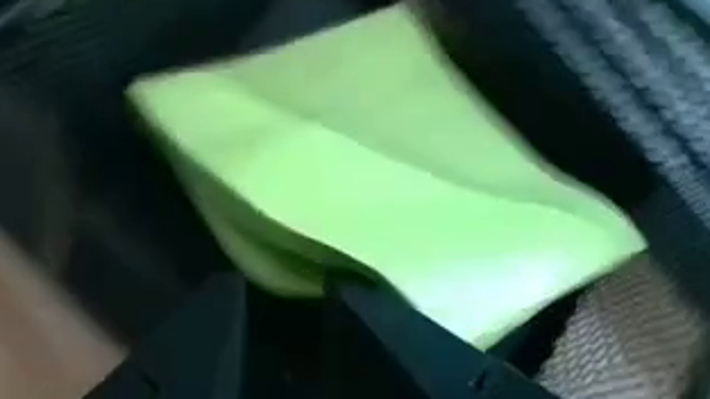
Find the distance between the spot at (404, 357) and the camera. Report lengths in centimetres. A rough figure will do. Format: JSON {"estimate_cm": 8}
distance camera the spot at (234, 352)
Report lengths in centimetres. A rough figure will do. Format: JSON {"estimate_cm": 8}
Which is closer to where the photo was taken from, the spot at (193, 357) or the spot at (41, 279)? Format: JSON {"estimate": "spot at (193, 357)"}
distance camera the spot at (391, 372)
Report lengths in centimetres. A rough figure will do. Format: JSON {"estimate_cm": 8}
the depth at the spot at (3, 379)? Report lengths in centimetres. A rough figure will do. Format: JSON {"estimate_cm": 12}
